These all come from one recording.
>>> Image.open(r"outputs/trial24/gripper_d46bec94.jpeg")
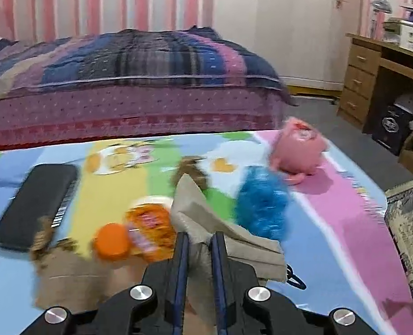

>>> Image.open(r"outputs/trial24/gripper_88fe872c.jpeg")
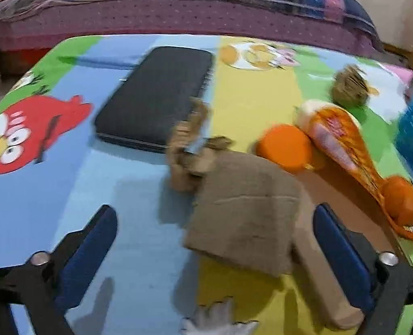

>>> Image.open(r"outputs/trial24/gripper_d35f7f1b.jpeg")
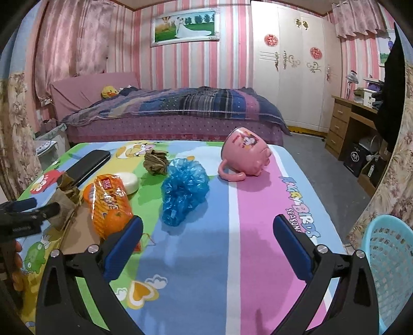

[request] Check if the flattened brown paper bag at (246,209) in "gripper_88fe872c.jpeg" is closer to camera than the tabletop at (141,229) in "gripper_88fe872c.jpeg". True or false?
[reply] True.
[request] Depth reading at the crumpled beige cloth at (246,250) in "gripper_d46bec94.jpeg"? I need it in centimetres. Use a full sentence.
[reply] Along the camera's viewing axis, the crumpled beige cloth at (246,250) in "gripper_d46bec94.jpeg" is 14.3 centimetres out.
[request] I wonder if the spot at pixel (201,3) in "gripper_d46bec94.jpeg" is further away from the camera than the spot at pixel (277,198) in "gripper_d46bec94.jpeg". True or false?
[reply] True.
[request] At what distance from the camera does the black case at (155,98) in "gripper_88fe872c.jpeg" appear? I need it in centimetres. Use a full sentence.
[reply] The black case at (155,98) in "gripper_88fe872c.jpeg" lies at roughly 21.1 centimetres from the camera.
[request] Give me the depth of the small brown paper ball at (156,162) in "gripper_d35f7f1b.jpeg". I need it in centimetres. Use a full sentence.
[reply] The camera depth at the small brown paper ball at (156,162) in "gripper_d35f7f1b.jpeg" is 27.8 centimetres.
